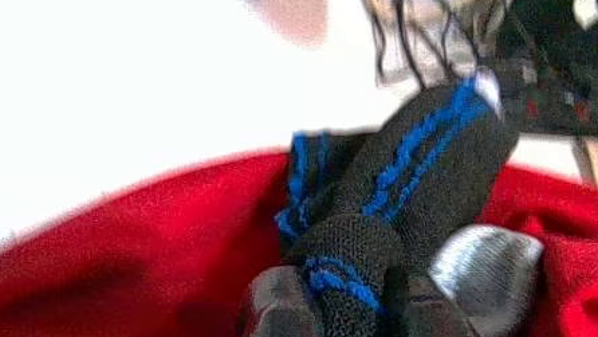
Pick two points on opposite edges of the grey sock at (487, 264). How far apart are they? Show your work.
Physical span: about 2.2 cm
Edge pixels: (459, 231), (528, 310)
Span in pixels = sqrt((528 - 459)^2 + (310 - 231)^2) = 105 px
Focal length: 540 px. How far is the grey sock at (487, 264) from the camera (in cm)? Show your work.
Depth = focal length * physical span / span in pixels = 540 * 2.2 / 105 = 11.3 cm
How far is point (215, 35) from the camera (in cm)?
32.6
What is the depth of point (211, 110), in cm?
35.4
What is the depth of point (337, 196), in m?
0.112
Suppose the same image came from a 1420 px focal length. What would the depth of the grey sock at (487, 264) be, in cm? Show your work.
Depth = focal length * physical span / span in pixels = 1420 * 2.2 / 105 = 29.8 cm
